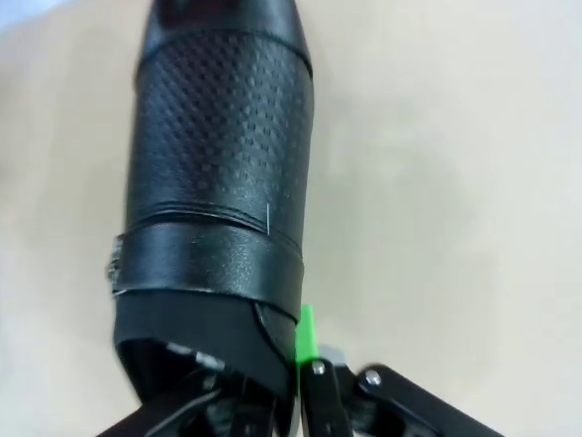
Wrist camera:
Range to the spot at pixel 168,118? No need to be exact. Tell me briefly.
0.12 m or so.
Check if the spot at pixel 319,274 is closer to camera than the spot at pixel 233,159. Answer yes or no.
no
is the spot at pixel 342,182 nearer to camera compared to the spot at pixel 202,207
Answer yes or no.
no
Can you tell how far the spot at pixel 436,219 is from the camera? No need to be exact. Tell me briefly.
Depth: 0.27 m.
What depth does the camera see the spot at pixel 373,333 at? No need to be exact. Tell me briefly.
Depth: 0.29 m.
